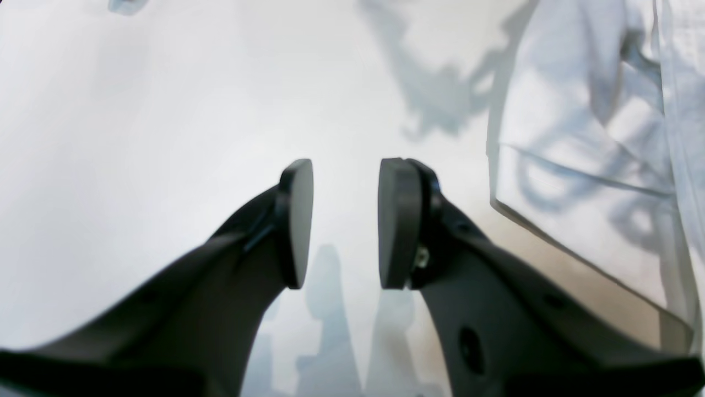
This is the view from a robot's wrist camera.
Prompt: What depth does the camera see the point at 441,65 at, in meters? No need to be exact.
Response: 0.24 m

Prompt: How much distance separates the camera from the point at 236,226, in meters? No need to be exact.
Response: 0.09 m

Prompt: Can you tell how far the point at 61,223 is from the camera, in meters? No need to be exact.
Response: 0.23 m

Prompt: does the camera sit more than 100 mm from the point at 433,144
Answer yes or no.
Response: yes

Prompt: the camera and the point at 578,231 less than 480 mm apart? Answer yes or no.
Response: yes

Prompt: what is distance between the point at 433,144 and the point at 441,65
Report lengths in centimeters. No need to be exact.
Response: 7 cm

